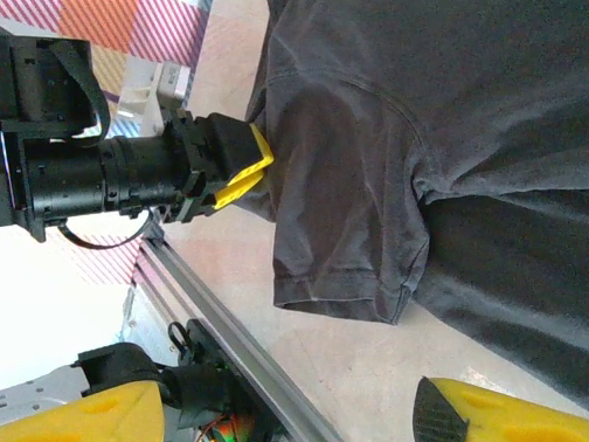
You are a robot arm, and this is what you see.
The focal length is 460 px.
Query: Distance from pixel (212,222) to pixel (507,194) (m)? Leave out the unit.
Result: 0.362
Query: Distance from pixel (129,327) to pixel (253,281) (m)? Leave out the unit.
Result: 0.367
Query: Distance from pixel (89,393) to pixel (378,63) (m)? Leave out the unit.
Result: 0.351
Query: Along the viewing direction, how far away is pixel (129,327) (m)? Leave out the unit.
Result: 0.737
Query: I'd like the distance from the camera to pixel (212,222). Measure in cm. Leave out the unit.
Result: 54.9
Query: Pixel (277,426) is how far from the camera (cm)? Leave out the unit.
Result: 41.5
